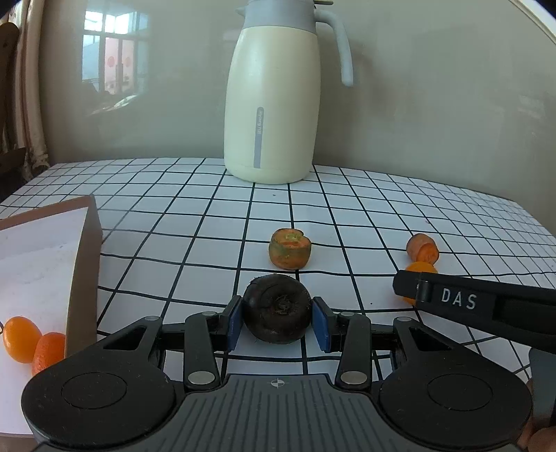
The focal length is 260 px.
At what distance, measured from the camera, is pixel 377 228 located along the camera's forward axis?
278mm

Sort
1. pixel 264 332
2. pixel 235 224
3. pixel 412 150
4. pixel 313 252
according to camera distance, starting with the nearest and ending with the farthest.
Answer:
1. pixel 264 332
2. pixel 313 252
3. pixel 235 224
4. pixel 412 150

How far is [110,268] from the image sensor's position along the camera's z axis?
0.187m

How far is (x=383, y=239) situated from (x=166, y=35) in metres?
0.481

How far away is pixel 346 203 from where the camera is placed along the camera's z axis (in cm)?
32.2

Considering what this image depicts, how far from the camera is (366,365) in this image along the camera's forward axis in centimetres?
6.6

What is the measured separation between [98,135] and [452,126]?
736 millimetres

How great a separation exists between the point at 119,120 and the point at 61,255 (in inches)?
13.82

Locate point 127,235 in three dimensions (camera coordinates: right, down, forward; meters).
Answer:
(-0.150, -0.005, 0.227)

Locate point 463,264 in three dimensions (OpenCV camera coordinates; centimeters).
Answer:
(20.5, 2.6, 23.4)

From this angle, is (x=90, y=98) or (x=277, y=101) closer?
(x=277, y=101)

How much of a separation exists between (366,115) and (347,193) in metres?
0.183

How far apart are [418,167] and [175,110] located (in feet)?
1.593

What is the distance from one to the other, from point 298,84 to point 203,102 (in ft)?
0.672

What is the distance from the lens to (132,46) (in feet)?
1.064

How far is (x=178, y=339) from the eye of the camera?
8.9 centimetres

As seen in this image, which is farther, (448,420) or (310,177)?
(310,177)

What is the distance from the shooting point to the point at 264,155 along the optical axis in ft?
1.043

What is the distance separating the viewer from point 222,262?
0.690 feet

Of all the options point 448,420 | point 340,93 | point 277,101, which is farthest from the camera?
point 340,93

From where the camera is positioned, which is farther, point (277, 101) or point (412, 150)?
point (412, 150)

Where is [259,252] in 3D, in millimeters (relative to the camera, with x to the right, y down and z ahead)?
(-16, 11, 225)

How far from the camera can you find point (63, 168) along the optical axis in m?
0.379
